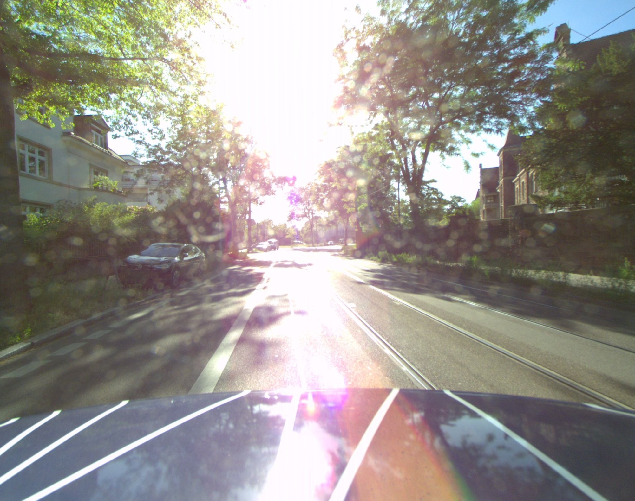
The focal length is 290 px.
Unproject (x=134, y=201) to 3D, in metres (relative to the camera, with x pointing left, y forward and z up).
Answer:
(25.43, 37.95, 6.74)

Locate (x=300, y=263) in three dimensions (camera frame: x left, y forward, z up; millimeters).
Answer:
(1305, 20538, -928)

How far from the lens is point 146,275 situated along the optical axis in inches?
361

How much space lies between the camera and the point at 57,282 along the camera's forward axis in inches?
386

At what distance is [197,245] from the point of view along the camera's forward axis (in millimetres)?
26326

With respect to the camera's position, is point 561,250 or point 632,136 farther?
point 632,136

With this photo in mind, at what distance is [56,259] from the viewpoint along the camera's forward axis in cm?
976

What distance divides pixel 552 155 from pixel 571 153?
215cm

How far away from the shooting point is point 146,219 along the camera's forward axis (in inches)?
864

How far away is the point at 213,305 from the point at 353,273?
8199mm

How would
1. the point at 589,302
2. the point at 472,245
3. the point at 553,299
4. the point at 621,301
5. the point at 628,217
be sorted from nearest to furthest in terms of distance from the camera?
1. the point at 621,301
2. the point at 589,302
3. the point at 553,299
4. the point at 628,217
5. the point at 472,245

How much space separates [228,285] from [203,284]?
1.49 metres

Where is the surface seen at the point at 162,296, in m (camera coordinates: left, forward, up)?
(5.08, 9.08, -1.50)

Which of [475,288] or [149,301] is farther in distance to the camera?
[475,288]

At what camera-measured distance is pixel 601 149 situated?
13.0 metres

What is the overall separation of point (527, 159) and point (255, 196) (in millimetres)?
30729

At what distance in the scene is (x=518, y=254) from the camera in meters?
13.4

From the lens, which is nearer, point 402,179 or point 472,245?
point 402,179

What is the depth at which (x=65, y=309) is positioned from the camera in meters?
5.92

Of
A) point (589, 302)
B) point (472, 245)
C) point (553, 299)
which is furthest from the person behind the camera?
point (472, 245)

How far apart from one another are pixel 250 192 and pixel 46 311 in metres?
35.5

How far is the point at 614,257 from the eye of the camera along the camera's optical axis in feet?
32.0

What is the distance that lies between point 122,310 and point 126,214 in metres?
17.0
